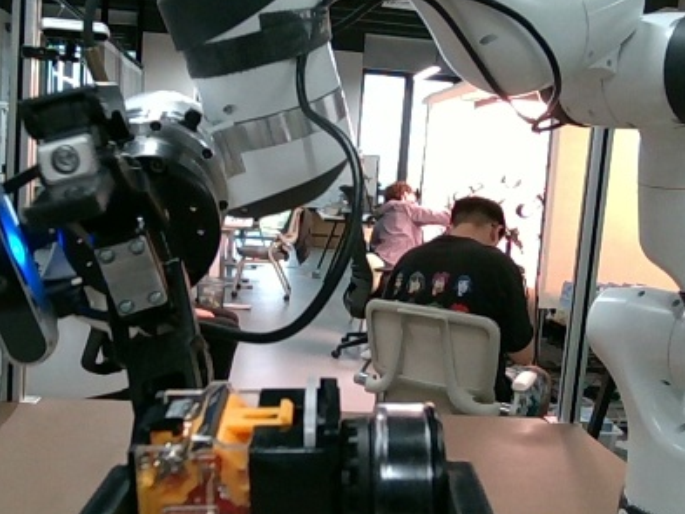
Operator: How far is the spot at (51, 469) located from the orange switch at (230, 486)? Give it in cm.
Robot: 112.2 cm
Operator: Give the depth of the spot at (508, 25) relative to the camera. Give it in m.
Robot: 0.514 m
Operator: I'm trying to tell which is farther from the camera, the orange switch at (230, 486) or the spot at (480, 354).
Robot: the spot at (480, 354)
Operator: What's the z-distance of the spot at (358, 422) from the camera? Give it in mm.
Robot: 160 mm
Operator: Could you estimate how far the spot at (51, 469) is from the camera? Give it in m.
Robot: 1.124 m
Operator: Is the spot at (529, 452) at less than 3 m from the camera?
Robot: yep
